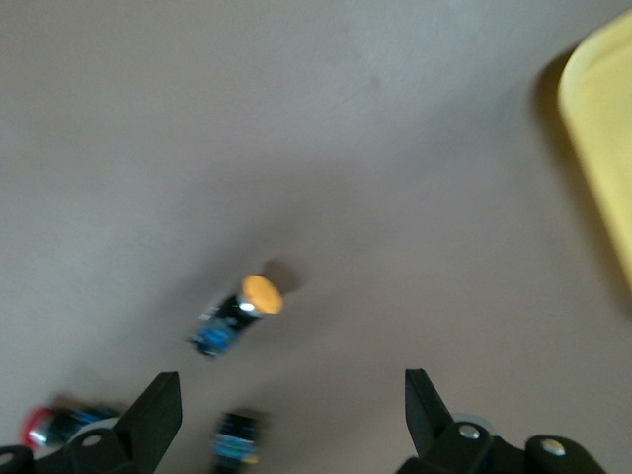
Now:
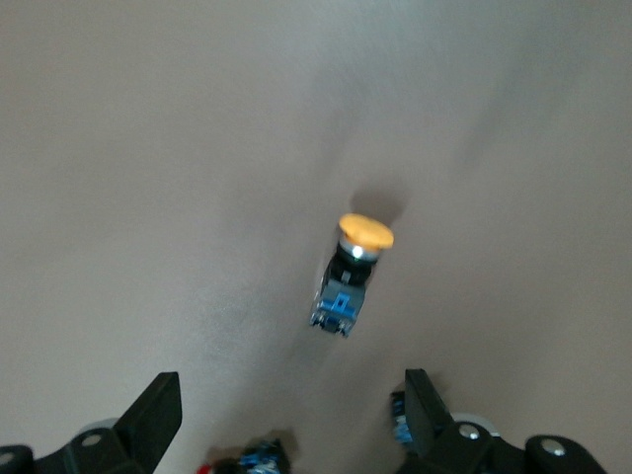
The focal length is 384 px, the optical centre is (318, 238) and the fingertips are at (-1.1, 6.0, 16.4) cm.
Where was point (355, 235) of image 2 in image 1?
[251, 295]
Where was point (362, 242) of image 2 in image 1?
[254, 303]
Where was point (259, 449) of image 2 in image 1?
[99, 413]
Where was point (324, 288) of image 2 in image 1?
[210, 319]
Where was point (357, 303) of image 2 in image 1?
[231, 343]
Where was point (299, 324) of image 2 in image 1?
[179, 331]
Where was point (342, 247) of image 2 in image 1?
[236, 299]
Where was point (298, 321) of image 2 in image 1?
[182, 330]
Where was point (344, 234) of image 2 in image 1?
[242, 291]
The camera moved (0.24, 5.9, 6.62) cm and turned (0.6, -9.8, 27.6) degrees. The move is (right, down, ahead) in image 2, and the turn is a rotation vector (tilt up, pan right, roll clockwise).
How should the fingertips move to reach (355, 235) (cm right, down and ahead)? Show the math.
Match in image 1: (251, 295)
Lens distortion: small
Without the rotation = (251, 295) rotated by (-0.6, 9.8, -27.6) degrees = (349, 307)
Disparity in y = 307 - 235 = 72 px
Pixels from centre = 307 - 238 = 69 px
Depth = (focal length * move down - pixels from centre * move ahead) / disparity = (384 * 5.9 - 69 * 6.62) / 72 = (2265.6 - 456.78) / 72 = 1808.82 / 72 = 25.1 cm
Right of the camera = (x - centre x) * depth / focal length = (355 - 318) * 25.1 / 384 = 2.4 cm
Down from the camera = (y - centre y) * depth / focal length = (235 - 238) * 25.1 / 384 = -0.2 cm
Offset = (right, down, depth) - fingertips = (2.4, -0.2, 25.1) - (-1.1, 6.0, 16.4) = (3.5, -6.2, 8.7) cm
Between the fingers? no
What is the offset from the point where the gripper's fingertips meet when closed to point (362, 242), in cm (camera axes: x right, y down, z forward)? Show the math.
Match in image 1: (254, 303)
Lens distortion: small
Without the rotation = (254, 303) rotated by (-0.6, 9.8, -27.6) degrees = (356, 313)
Disparity in y = 313 - 242 = 71 px
Pixels from centre = 313 - 238 = 75 px
Depth = (focal length * move down - pixels from centre * move ahead) / disparity = (384 * 5.9 - 75 * 6.62) / 71 = (2265.6 - 496.5) / 71 = 1769.1 / 71 = 24.9 cm
Right of the camera = (x - centre x) * depth / focal length = (362 - 318) * 24.9 / 384 = 2.9 cm
Down from the camera = (y - centre y) * depth / focal length = (242 - 238) * 24.9 / 384 = 0.3 cm
Offset = (right, down, depth) - fingertips = (2.9, 0.3, 24.9) - (-1.1, 6.0, 16.4) = (4.0, -5.7, 8.5) cm
Between the fingers? no
